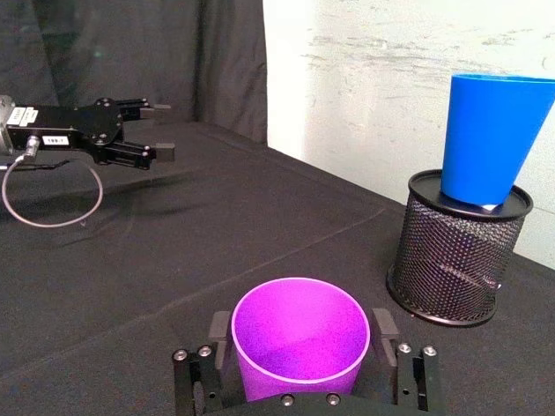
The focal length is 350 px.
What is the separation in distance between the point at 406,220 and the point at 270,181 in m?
0.284

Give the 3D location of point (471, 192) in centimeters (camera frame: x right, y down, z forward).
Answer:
(13.6, -1.1, 24.2)

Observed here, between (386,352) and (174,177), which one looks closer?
(386,352)

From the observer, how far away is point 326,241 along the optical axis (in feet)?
1.241

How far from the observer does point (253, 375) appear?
0.440 ft

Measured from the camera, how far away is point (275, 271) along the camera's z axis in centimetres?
32.8

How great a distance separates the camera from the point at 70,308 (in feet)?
0.903

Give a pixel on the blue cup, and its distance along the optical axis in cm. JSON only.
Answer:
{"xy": [492, 139], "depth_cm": 22.0}

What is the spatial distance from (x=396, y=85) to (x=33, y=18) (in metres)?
0.711

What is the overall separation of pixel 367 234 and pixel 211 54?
27.06 inches

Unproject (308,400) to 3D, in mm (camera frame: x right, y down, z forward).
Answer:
(9, 56, 100)

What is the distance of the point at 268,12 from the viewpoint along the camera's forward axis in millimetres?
873

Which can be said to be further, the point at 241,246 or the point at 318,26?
the point at 318,26

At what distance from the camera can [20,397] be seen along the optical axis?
207 mm

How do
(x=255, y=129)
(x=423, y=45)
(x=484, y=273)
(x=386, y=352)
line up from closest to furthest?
1. (x=386, y=352)
2. (x=484, y=273)
3. (x=423, y=45)
4. (x=255, y=129)

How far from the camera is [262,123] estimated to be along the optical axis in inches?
36.45

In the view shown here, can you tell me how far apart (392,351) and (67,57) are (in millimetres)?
794

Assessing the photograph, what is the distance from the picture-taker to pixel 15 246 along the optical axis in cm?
35.4
